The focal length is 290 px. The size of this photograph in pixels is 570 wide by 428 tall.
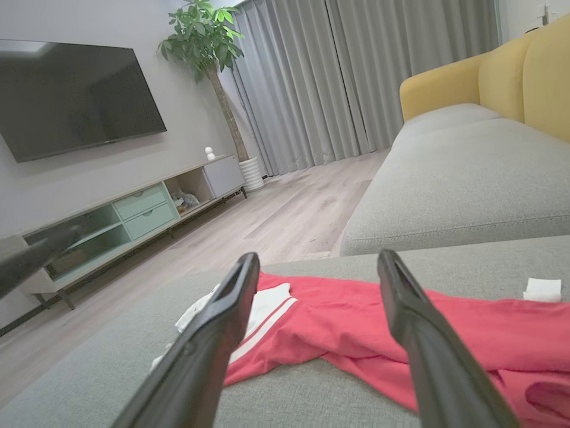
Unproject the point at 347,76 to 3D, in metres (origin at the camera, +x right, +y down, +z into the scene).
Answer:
(0.714, -1.551, 3.387)

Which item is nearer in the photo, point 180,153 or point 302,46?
point 180,153

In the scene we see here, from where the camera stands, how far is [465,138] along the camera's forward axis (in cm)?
99.2

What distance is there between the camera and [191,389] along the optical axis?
0.062 m

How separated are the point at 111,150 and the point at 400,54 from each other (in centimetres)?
290.3

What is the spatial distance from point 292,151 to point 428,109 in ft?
6.200

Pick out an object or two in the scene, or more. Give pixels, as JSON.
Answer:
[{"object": "garment", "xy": [468, 339]}]

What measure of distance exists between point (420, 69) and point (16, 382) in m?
3.840

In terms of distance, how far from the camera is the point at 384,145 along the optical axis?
347.6 centimetres

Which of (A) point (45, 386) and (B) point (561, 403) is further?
(A) point (45, 386)

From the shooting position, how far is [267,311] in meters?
0.310

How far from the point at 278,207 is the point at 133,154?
1.303 metres

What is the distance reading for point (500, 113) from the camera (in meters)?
1.513

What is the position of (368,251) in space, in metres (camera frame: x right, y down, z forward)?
(0.167, 0.076, 0.572)

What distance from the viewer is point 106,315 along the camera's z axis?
152.2 centimetres

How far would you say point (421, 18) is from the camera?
2.916 metres

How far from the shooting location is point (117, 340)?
43.4cm

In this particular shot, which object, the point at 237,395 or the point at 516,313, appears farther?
the point at 237,395
